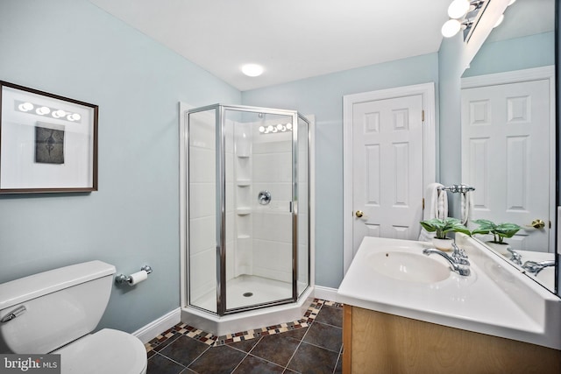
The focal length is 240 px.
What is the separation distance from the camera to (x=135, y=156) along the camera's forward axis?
168cm

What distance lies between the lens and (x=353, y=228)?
7.51 ft

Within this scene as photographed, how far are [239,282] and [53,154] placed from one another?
72.8 inches

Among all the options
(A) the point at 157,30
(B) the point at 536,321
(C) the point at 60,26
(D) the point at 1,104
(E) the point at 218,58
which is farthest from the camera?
(E) the point at 218,58

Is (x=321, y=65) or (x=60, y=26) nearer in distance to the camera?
(x=60, y=26)

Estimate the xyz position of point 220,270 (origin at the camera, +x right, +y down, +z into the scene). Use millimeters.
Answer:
(-489, 678, 1922)

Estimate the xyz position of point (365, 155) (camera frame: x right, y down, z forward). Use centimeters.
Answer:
(81, -30, 223)

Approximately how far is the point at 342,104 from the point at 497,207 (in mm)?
1638

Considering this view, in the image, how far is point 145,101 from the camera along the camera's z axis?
1746 mm

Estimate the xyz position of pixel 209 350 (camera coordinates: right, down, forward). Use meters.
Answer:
(-0.50, 1.17, 1.68)

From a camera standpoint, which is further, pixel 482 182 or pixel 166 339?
pixel 166 339

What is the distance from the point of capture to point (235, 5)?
1.49 m

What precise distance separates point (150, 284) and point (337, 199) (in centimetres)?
177

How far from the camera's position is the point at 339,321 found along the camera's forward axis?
6.69 feet

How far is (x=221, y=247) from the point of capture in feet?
6.31

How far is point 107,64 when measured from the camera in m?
1.52

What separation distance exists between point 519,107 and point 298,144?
1550 mm

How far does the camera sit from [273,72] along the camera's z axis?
7.79 ft

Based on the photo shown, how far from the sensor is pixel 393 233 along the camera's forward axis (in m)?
2.14

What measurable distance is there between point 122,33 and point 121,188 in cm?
105

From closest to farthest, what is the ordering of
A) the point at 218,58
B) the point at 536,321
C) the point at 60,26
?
the point at 536,321 < the point at 60,26 < the point at 218,58

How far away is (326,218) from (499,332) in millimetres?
1728

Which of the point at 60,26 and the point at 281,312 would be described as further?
the point at 281,312
